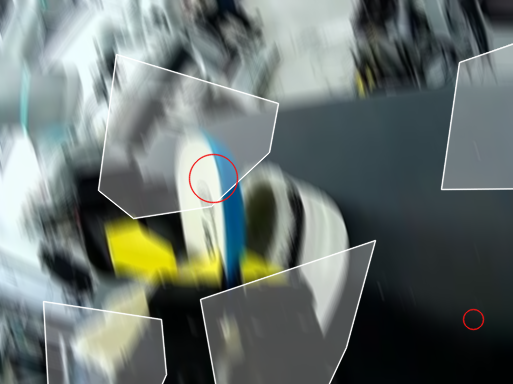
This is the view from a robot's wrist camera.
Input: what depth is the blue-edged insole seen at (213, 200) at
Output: Roughly 11.6 cm
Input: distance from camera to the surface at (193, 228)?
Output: Roughly 14.1 cm
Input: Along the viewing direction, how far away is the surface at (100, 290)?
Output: Roughly 49.6 cm
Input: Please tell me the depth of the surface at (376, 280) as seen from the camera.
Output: Roughly 11.7 cm
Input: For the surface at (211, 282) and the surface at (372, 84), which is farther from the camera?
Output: The surface at (372, 84)
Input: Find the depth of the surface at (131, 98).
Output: Roughly 103.3 cm
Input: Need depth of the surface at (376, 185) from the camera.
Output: Roughly 13.7 cm
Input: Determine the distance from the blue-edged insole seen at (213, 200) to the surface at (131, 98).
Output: Roughly 117.9 cm
